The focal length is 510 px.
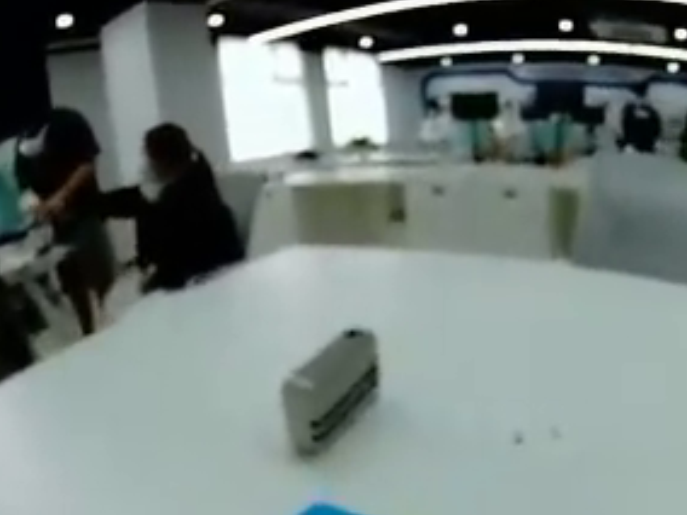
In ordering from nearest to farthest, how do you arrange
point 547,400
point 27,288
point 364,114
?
point 547,400 → point 27,288 → point 364,114

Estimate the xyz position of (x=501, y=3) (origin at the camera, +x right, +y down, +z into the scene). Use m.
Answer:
(1.571, -2.716, 4.676)

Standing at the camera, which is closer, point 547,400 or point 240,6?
point 547,400

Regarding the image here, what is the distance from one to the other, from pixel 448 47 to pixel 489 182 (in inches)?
156.58

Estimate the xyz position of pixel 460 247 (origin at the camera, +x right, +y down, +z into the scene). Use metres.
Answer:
(0.591, -0.063, 2.578)

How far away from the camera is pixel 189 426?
0.46 metres

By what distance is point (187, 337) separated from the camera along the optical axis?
0.70 m

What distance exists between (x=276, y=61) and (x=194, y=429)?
5584 mm

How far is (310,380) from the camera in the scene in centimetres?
38.9

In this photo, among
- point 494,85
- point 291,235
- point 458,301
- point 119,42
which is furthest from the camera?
point 494,85

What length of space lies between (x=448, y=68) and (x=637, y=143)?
8.231ft

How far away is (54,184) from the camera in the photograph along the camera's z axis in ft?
6.93

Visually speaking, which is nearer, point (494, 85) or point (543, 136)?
point (543, 136)

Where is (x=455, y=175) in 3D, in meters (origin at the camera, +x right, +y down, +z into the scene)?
(0.565, -0.437, 2.574)

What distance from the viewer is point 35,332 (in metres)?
1.97

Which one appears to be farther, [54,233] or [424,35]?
[424,35]

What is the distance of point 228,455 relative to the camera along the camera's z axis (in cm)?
40.8

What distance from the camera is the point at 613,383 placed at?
0.47m

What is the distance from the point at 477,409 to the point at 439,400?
4.1 centimetres

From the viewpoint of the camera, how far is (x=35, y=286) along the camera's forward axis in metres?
1.90

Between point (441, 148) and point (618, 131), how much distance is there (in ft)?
5.94

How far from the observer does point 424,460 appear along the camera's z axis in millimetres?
377

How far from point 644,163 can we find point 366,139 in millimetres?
4287
